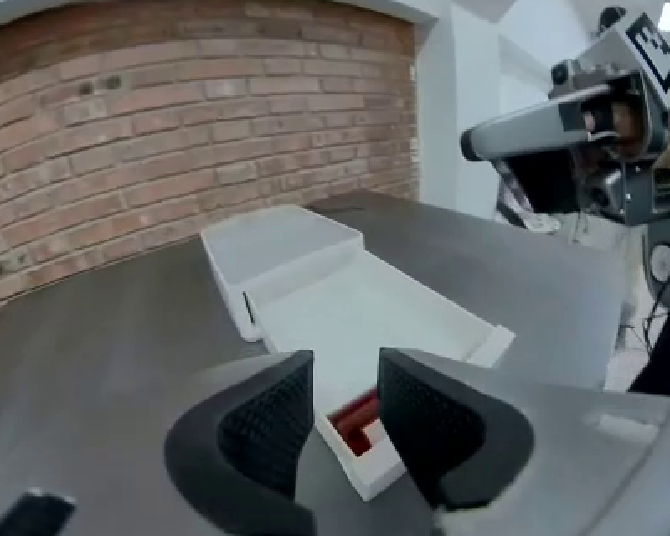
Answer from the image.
I need to know which of pixel (354, 352) and pixel (369, 72) is farther from the camera.
=> pixel (369, 72)
Checking: how far is pixel (154, 198) from my camera right now in meters? A rough figure will do.
=> 0.59 m
What distance separates pixel (257, 168) from the camera in meters? A rough figure will do.
=> 0.71 m
Along the viewing direction, how far away is pixel (243, 210) in meters? A rough figure will do.
=> 0.74 m
